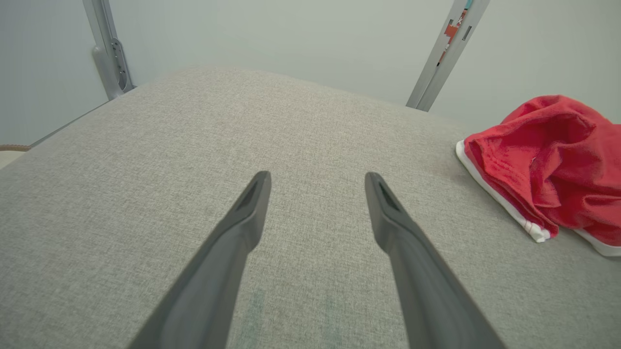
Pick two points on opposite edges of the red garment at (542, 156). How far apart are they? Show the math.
Physical span: about 12.9 cm
Edges: (542, 96), (542, 228)
Apparent span = 228 - 96 = 132 px
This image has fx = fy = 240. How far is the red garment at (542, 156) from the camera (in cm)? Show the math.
Depth = focal length * physical span / apparent span = 240 * 12.9 / 132 = 23.5 cm
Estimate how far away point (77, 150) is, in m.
0.220
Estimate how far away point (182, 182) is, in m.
0.205
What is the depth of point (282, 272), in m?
0.166
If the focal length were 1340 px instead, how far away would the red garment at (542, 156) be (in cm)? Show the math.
Depth = focal length * physical span / apparent span = 1340 * 12.9 / 132 = 131.0 cm
